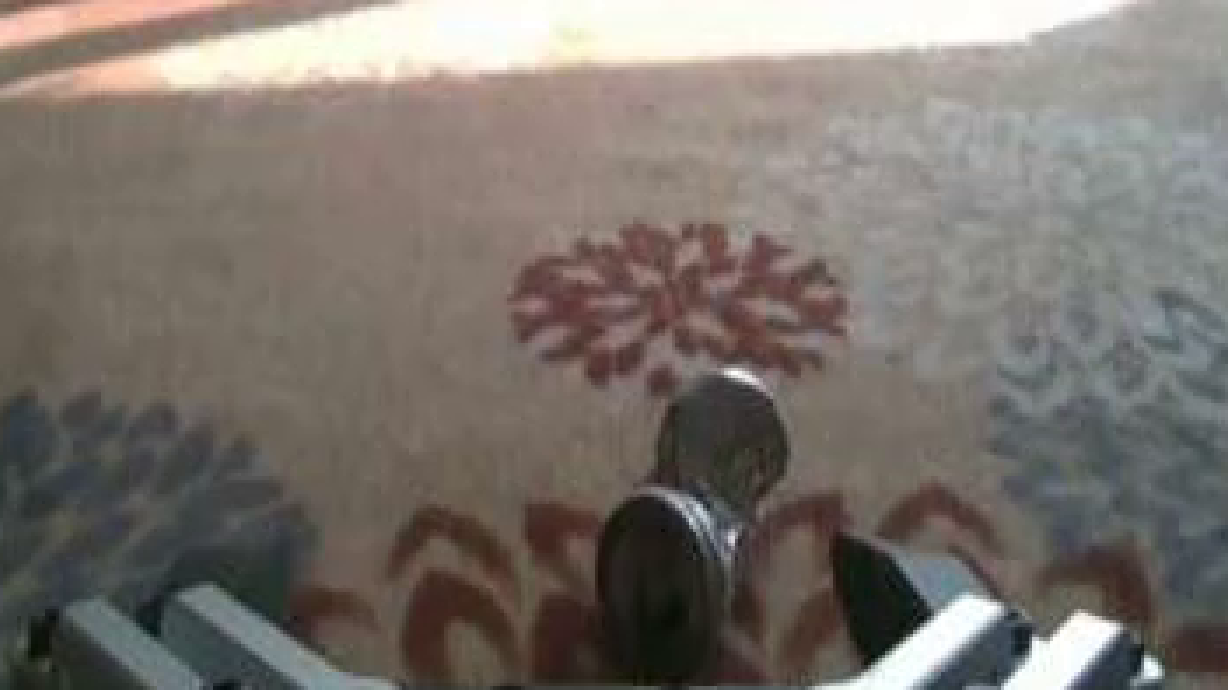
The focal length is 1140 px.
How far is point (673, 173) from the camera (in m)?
0.87
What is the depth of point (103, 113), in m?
1.09
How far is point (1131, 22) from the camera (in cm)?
113.0
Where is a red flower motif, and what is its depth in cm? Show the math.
Position in the image: (659, 306)
Edges: (512, 316), (844, 300)
Span in pixels = √((844 - 512)² + (316 - 300)²) = 332 px
True span ≈ 20.3 cm
Depth = focal length × true span / span in pixels = 1140 × 20.3 / 332 = 69.7 cm
